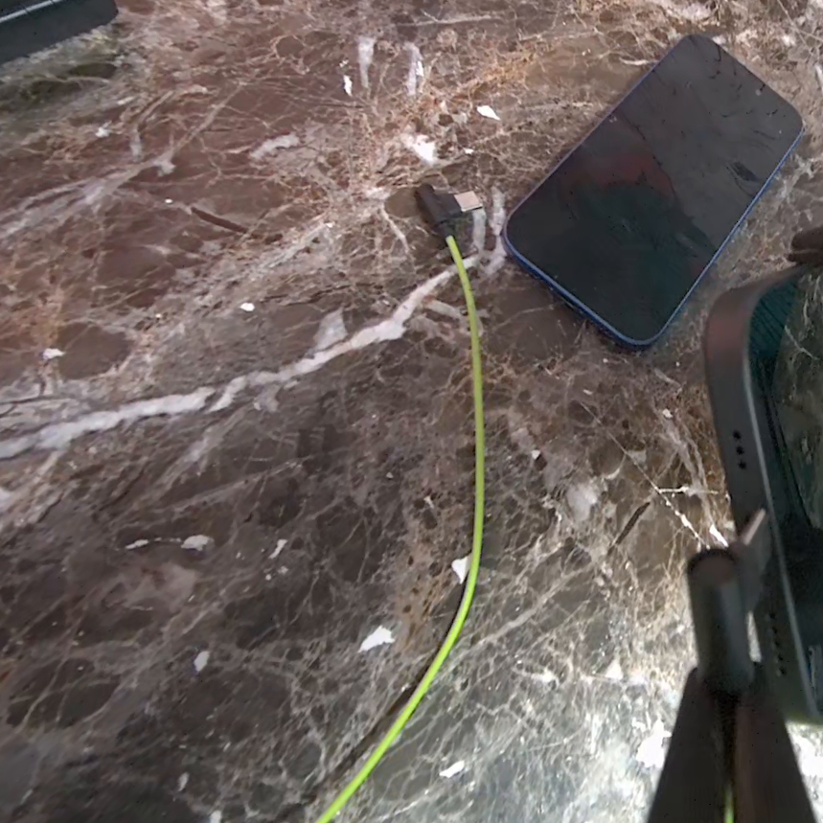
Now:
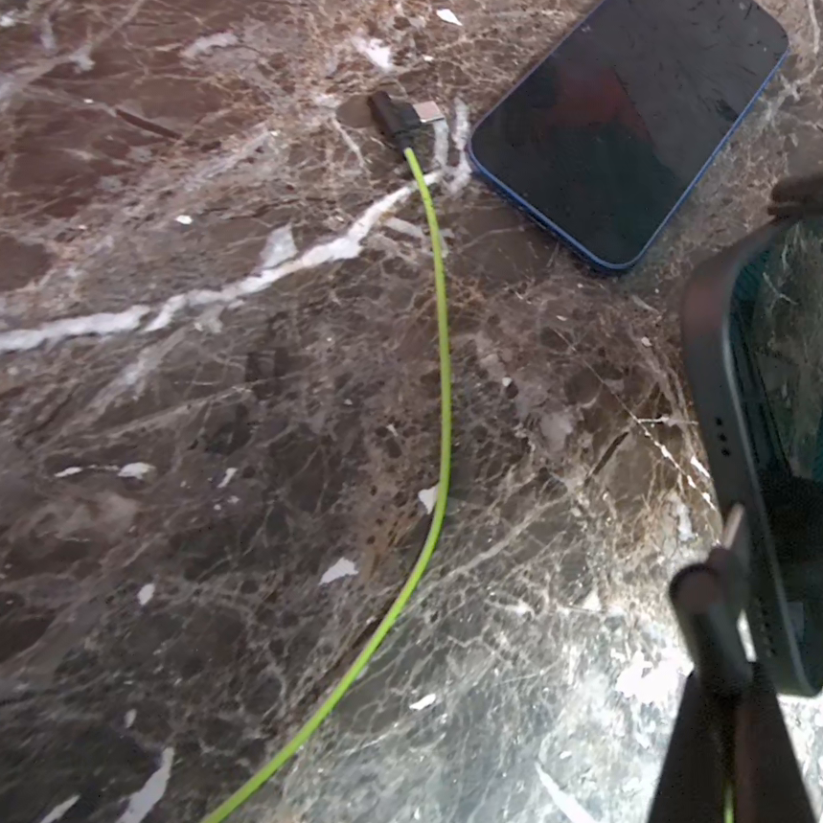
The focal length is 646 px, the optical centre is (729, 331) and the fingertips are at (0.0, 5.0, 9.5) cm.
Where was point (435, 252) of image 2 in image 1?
[472, 331]
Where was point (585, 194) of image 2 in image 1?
[611, 273]
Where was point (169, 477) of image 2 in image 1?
[225, 549]
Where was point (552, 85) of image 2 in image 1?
[581, 173]
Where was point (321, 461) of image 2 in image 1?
[363, 532]
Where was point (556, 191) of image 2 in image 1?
[583, 270]
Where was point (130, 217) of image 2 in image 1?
[200, 306]
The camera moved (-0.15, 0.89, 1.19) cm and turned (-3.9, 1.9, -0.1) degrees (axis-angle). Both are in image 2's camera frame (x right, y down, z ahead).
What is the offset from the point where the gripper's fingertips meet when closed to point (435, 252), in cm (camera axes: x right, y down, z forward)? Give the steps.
In image 1: (472, 331)
Lens distortion: small, but non-square pixels can throw off triangulation
Depth by eye ≈ 20.1 cm
Right of the camera ≈ -9.1 cm
Down from the camera ≈ -2.3 cm
From the fingertips = (right, down, depth) - fingertips = (-9.1, -2.3, 20.1) - (0.0, 5.0, 9.5) = (-9.1, -7.3, 10.6) cm
Would the fingertips close on that exact spot? no
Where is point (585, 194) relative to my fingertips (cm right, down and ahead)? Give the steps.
In image 1: (611, 273)
Lens distortion: small, but non-square pixels can throw off triangulation
Depth by eye ≈ 23.2 cm
Right of the camera ≈ -5.1 cm
Down from the camera ≈ -4.6 cm
From the fingertips = (right, down, depth) - fingertips = (-5.1, -4.6, 23.2) - (0.0, 5.0, 9.5) = (-5.1, -9.6, 13.7) cm
Would the fingertips close on that exact spot? no
